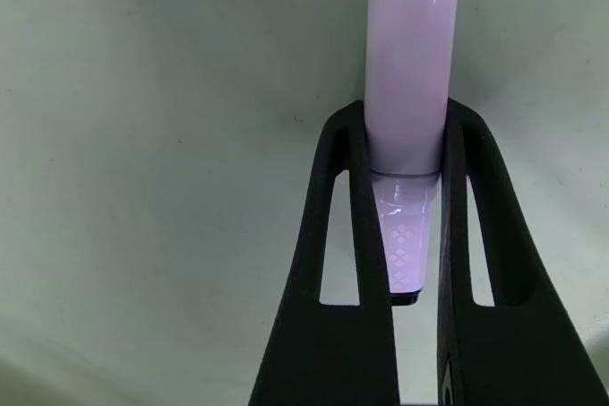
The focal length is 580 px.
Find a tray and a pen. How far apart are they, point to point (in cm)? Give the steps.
Tray: pixel (38, 135), depth ≈ 11.6 cm
Pen: pixel (409, 45), depth ≈ 10.1 cm
Gap across the image ≈ 7.4 cm
Depth gap = 11.6 − 10.1 = 1.5 cm
Total distance = √(gap across the image² + depth gap²) = √(7.4² + 1.5²) = 7.6 cm
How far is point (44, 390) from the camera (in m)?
0.151
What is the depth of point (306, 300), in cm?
7.9
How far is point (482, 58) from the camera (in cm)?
11.4
